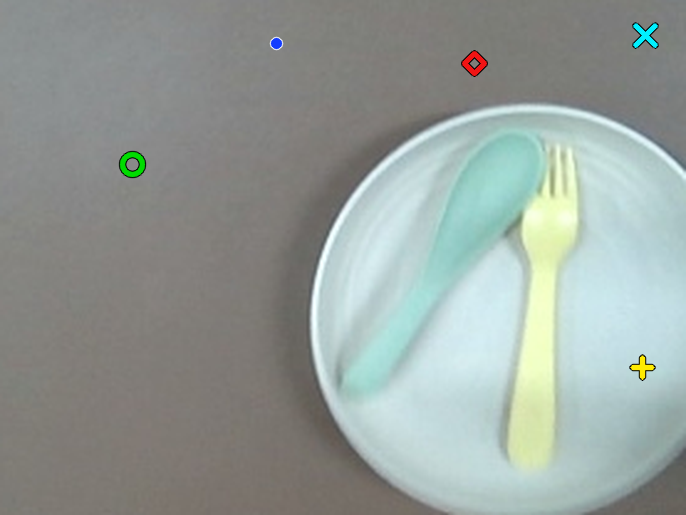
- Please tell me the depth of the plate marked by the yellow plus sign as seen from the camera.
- 18.4 in.
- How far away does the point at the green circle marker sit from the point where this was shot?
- 18.2 in.
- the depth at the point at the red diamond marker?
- 18.1 in.
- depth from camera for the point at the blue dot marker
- 18.1 in.
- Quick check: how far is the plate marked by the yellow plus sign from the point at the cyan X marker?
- 6.1 in.
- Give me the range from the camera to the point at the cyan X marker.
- 18.2 in.
